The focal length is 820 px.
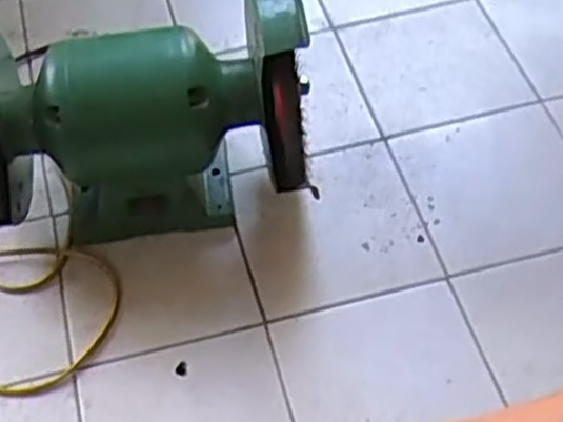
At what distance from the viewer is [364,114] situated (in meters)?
1.002

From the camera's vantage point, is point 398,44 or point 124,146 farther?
point 398,44

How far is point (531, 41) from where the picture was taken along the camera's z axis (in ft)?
3.515

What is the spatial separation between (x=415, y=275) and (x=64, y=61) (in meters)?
0.415

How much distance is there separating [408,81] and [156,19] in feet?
1.183

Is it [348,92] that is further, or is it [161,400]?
[348,92]

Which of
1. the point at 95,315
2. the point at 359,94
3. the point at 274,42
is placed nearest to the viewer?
the point at 274,42

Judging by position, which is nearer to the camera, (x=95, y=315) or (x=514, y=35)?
(x=95, y=315)

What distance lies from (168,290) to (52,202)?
18.5cm

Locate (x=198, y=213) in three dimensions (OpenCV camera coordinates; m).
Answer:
(-0.091, 0.002, 0.893)

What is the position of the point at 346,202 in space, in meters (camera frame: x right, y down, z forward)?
(0.073, -0.009, 0.927)

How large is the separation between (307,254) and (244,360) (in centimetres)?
13.8

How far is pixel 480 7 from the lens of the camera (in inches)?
43.56

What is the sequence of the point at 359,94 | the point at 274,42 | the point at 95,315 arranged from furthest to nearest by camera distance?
1. the point at 359,94
2. the point at 95,315
3. the point at 274,42

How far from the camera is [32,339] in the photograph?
32.97 inches

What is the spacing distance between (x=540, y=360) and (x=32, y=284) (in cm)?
52.9

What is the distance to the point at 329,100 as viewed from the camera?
1013mm

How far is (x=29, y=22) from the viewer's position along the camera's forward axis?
1.112 meters

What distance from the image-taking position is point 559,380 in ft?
2.634

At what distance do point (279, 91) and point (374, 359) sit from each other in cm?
27.8

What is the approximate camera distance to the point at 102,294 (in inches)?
33.98

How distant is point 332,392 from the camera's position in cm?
79.5

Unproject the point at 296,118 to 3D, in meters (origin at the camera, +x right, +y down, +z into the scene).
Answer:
(0.014, -0.088, 0.781)
